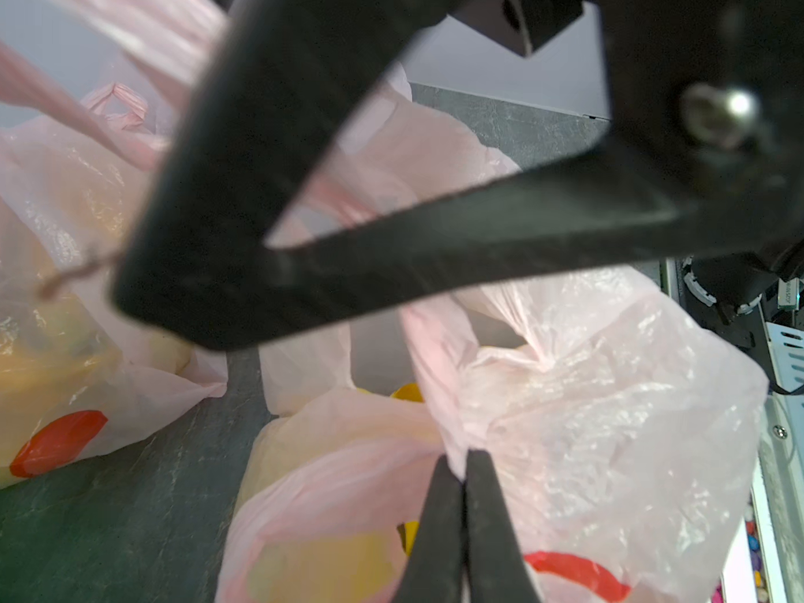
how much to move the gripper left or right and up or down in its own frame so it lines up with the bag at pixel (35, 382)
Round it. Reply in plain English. You'd move 0.25 m to the left and 0.08 m down.
